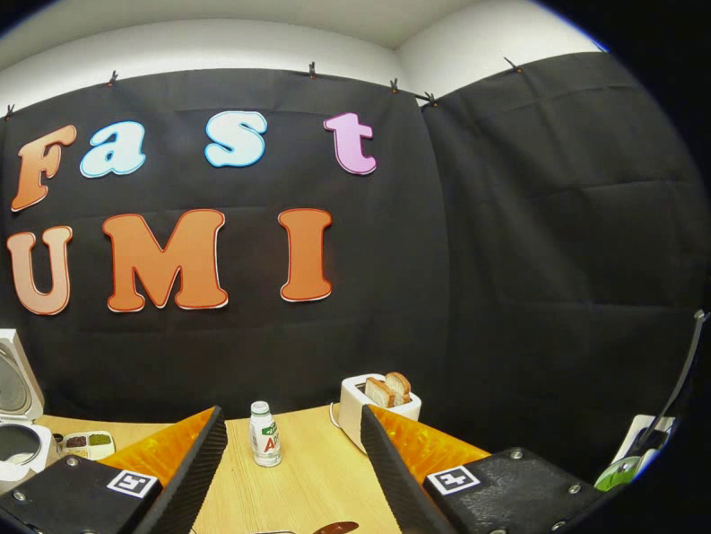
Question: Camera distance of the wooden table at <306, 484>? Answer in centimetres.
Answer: 40 centimetres

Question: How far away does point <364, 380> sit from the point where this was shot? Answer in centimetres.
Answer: 63 centimetres

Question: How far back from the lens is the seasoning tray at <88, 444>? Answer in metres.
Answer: 0.33 metres

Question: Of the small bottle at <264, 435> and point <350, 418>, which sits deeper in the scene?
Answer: point <350, 418>

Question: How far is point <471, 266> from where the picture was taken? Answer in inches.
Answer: 39 inches

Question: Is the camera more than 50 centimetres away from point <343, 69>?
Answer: yes

